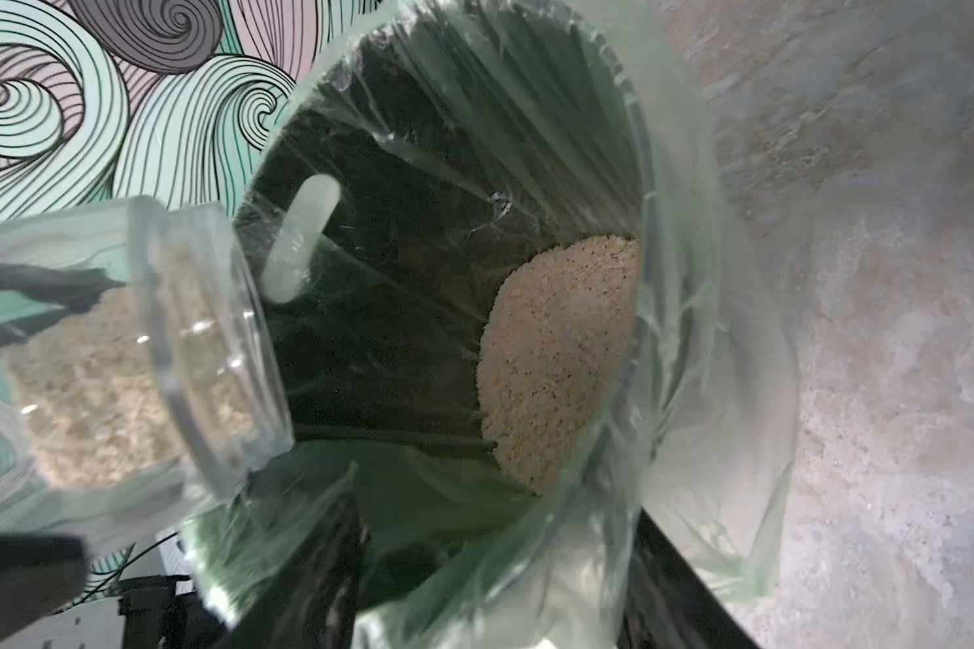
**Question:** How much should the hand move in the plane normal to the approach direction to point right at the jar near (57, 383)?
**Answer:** 0.084 m left, 0.028 m up.

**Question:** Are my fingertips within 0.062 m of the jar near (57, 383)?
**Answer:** No.

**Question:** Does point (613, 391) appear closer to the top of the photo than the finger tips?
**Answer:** Yes.

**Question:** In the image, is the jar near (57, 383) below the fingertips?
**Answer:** No.

